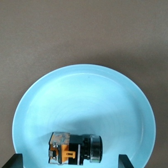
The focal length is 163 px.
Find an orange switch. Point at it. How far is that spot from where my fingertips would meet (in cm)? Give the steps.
Where the fingertips would meet: pixel (70, 163), depth ≈ 16.4 cm
Orange switch: pixel (73, 149), depth ≈ 19.5 cm
Forward = object depth - fingertip depth = 19.5 - 16.4 = 3.1 cm
Right of the fingertips ≈ 0.1 cm
Down from the fingertips ≈ -0.6 cm
Straight-line distance = sqrt(forward^2 + right^2 + down^2) = sqrt(3.1^2 + 0.1^2 + (-0.6)^2) = 3.2 cm
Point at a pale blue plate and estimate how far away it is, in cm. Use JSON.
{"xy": [83, 100], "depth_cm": 21.5}
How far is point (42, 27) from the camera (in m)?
0.199
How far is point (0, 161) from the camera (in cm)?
23.7
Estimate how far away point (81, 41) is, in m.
0.203
